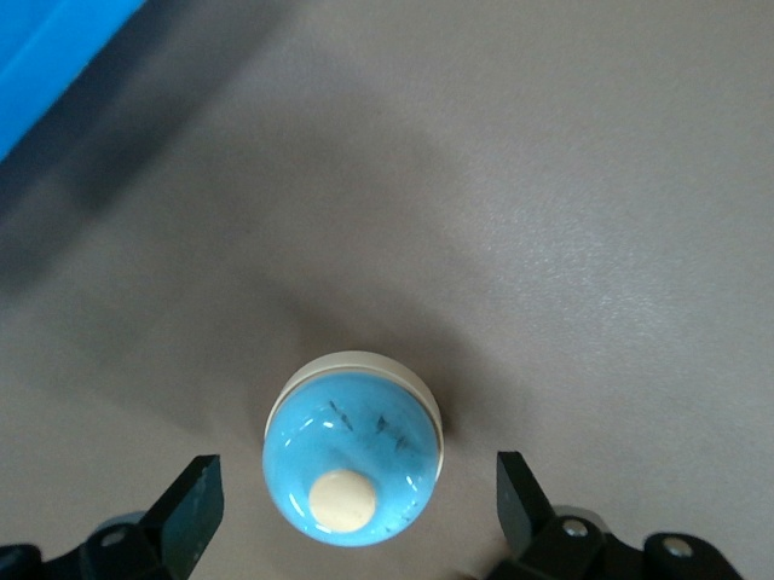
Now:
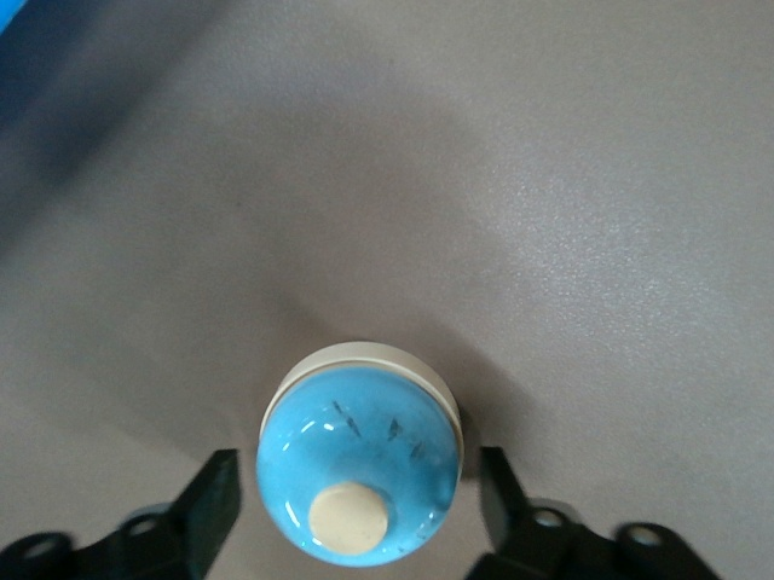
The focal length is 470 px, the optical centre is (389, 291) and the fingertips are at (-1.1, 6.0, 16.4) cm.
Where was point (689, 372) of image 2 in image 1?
[639, 376]
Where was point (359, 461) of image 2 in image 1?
[351, 451]
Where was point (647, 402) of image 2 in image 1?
[604, 403]
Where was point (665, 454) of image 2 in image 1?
[621, 449]
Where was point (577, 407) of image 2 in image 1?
[542, 408]
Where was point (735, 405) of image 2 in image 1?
[680, 404]
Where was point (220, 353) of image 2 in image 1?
[230, 359]
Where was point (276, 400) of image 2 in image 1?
[280, 401]
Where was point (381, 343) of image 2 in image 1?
[371, 352]
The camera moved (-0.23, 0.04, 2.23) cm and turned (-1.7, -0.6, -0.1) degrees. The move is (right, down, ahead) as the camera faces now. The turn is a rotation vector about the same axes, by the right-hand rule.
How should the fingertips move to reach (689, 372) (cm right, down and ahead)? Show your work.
Match in image 1: (639, 376)
Lens distortion: small
With the camera's turn undone = (639, 376) rotated by (1.7, 0.6, 0.1) degrees = (644, 363)
Disparity in x = 644 - 689 = -45 px
Pixels from centre = 644 - 389 = 255 px
Depth = (focal length * move right - pixels from centre * move ahead) / disparity = (470 * (-0.23) - 255 * 2.23) / (-45) = (-108.1 - 568.65) / (-45) = -676.75 / (-45) = 15.0 cm
Right of the camera = (x - centre x) * depth / focal length = (689 - 389) * 15.0 / 470 = 9.6 cm
Down from the camera = (y - centre y) * depth / focal length = (372 - 291) * 15.0 / 470 = 2.6 cm
Offset = (right, down, depth) - fingertips = (9.6, 2.6, 15.0) - (-1.1, 6.0, 16.4) = (10.7, -3.4, -1.4) cm
Is that point where the fingertips would close? no
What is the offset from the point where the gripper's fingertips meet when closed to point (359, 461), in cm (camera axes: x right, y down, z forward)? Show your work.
Match in image 1: (351, 451)
Lens distortion: small
With the camera's turn undone = (351, 451) rotated by (1.7, 0.6, 0.1) degrees = (356, 435)
Disparity in y = 435 - 461 = -26 px
Pixels from centre = 435 - 291 = 144 px
Depth = (focal length * move down - pixels from centre * move ahead) / disparity = (470 * 0.04 - 144 * 2.23) / (-26) = (18.8 - 321.12) / (-26) = -302.32 / (-26) = 11.6 cm
Right of the camera = (x - centre x) * depth / focal length = (359 - 389) * 11.6 / 470 = -0.7 cm
Down from the camera = (y - centre y) * depth / focal length = (461 - 291) * 11.6 / 470 = 4.2 cm
Offset = (right, down, depth) - fingertips = (-0.7, 4.2, 11.6) - (-1.1, 6.0, 16.4) = (0.4, -1.8, -4.8) cm
Is that point where the fingertips would close? no
